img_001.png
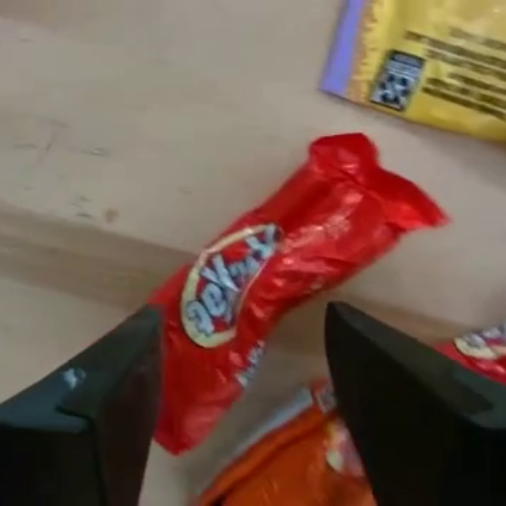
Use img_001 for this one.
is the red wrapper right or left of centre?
Right.
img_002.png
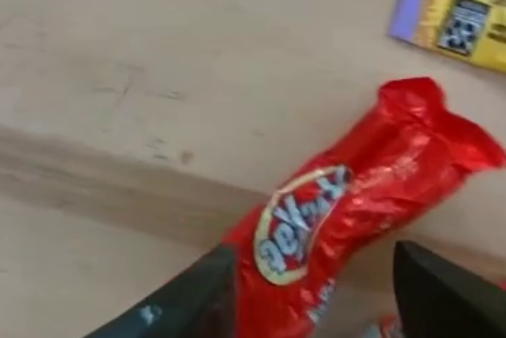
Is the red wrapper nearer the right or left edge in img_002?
Right.
